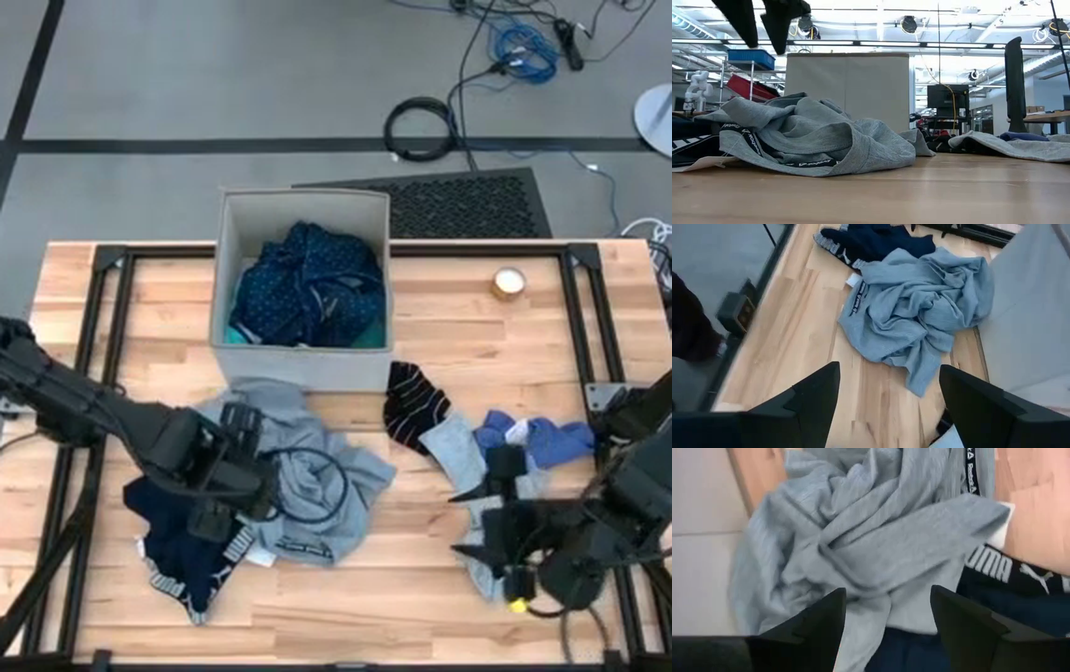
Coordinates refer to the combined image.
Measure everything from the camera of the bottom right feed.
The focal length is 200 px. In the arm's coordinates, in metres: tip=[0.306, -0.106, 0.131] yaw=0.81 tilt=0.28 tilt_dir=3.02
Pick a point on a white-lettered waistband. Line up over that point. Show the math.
White-lettered waistband: at (1020, 591)
Where the gripper would land: (898, 571)
Offset right in the picture ≈ 0.121 m
Offset up in the picture ≈ -0.023 m
Picture right, in the arm's axes = (cos(yaw), sin(yaw)) = (cos(0.81), sin(0.81)) = (0.689, 0.724)
Picture up, in the arm's axes = (-sin(yaw), cos(yaw)) = (-0.724, 0.689)
Move = offset right × picture right + offset up × picture up = 0.121 × (0.689, 0.724) + (-0.023) × (-0.724, 0.689) = (0.100, 0.072) m
New position = tip + move = (0.306, -0.106) + (0.100, 0.072) = (0.406, -0.034) m
Distance to move = √(0.100² + 0.072²) = 0.123 m
Lined up already (within 0.02 m)? 0.123 ≥ 0.02, so no
